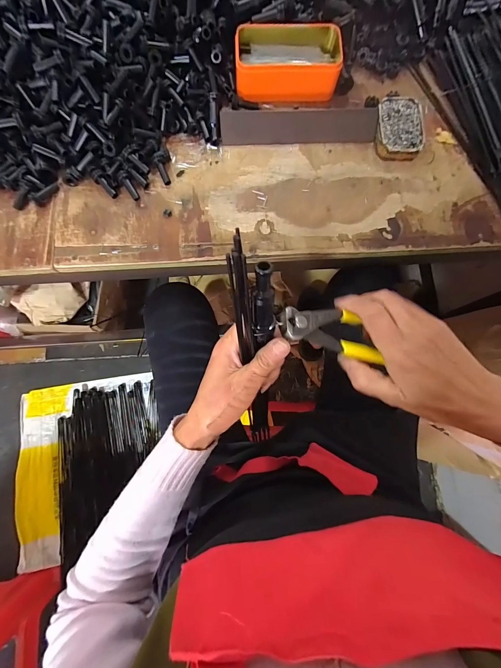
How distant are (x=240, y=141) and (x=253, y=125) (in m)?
0.032

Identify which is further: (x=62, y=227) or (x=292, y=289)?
(x=292, y=289)

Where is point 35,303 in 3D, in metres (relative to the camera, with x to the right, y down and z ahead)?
(-0.600, -0.085, 0.815)

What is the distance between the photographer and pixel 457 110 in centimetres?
42.7

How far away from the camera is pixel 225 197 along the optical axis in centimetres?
40.3

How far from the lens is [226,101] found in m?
0.422

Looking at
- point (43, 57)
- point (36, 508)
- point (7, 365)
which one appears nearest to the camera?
point (43, 57)

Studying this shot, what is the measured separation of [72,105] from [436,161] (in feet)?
1.617

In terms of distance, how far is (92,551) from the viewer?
11.68 inches

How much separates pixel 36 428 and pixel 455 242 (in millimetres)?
1251

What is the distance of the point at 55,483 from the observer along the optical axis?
0.975 metres

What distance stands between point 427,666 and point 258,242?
15.44 inches

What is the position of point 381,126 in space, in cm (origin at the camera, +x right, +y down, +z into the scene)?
(18.1, -28.8, 40.7)

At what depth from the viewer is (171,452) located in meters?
0.283

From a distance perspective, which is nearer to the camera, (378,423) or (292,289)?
(378,423)

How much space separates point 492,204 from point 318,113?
0.278m

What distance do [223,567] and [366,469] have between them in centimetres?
30.8

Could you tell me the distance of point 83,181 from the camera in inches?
15.55

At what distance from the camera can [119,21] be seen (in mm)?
375

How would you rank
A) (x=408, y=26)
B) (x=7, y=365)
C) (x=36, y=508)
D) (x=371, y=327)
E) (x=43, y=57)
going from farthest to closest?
(x=7, y=365) > (x=36, y=508) > (x=408, y=26) > (x=43, y=57) > (x=371, y=327)

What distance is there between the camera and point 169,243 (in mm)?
387

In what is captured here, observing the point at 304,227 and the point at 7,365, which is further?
the point at 7,365

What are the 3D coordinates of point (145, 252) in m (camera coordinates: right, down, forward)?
(-0.137, -0.107, 0.383)
